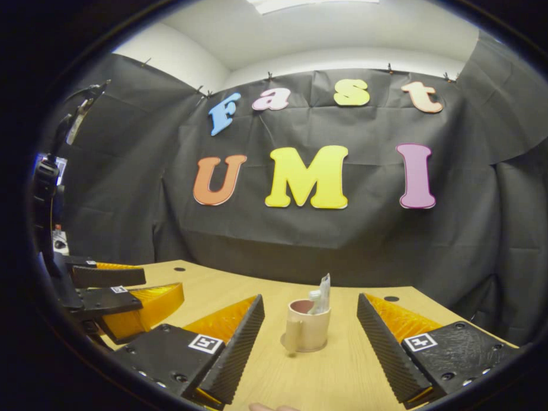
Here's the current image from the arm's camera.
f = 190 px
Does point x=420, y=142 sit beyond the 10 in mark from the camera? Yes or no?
Yes
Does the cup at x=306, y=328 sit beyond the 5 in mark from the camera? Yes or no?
Yes
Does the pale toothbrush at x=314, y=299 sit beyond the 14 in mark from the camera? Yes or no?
No
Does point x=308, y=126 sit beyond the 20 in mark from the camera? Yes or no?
Yes
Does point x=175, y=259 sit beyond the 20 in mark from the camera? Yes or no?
Yes
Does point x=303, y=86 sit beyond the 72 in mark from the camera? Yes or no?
No
